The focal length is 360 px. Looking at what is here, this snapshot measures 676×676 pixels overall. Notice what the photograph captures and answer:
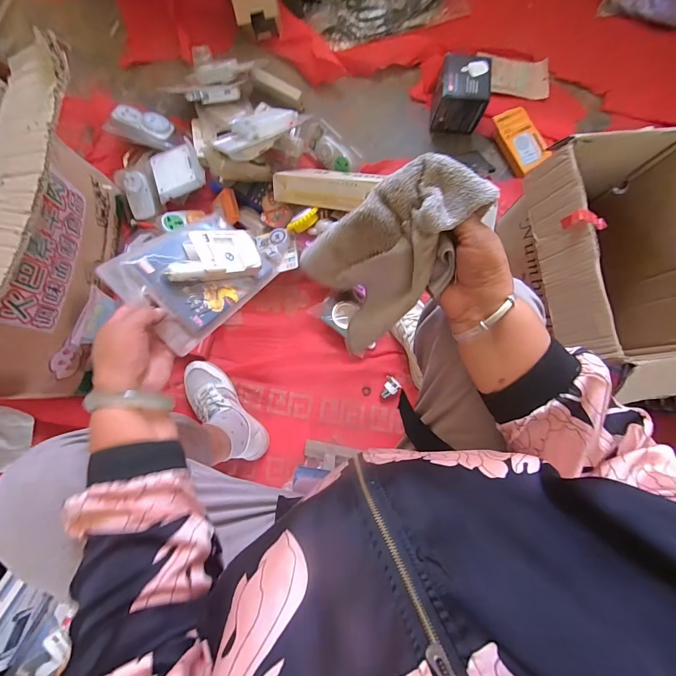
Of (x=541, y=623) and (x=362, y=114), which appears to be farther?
(x=362, y=114)

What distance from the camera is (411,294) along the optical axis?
0.346 meters

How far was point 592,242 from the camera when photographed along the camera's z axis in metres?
0.549

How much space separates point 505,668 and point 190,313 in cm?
39.5

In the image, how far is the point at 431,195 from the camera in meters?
0.295

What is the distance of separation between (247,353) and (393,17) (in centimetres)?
98.0

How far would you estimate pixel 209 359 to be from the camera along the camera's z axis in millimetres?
789

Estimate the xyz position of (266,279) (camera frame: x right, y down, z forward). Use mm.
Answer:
(-104, -84, 517)

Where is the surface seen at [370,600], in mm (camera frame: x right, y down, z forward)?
(18, 147, 200)

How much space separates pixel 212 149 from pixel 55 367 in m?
0.524

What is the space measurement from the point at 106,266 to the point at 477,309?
37.3 centimetres

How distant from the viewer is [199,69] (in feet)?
2.759

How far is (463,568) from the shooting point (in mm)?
196

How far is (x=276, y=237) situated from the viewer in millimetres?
766

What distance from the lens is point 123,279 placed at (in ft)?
1.252

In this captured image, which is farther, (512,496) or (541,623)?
(512,496)

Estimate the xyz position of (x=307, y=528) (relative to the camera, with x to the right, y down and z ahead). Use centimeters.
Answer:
(-2.2, 13.5, 25.2)

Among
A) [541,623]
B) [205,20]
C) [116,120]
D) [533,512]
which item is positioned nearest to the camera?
[541,623]

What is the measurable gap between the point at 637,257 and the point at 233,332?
2.805 ft

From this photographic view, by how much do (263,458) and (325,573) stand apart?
1.940 feet

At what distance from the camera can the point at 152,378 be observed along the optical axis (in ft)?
1.169

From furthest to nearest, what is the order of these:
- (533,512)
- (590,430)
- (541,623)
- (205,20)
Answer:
(205,20) > (590,430) > (533,512) > (541,623)
